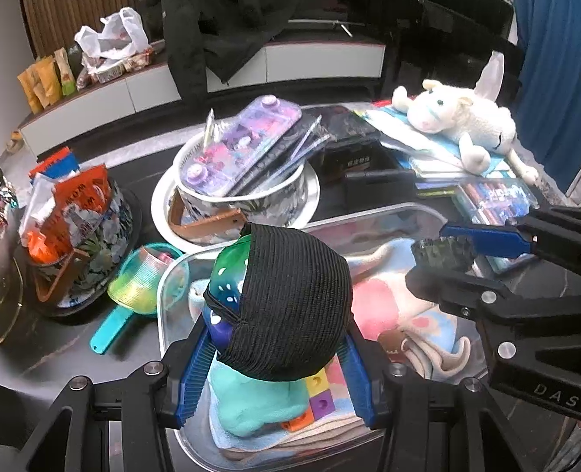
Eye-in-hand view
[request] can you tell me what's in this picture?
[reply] a gripper is holding something with a black knitted cover over a clear bin of soft toys, with other containers and odds and ends around it.
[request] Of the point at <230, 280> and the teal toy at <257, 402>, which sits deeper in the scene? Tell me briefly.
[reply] The teal toy, by depth.
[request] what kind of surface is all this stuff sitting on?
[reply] it's all on a dark, smooth tabletop.
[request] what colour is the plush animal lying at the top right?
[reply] white with some pink
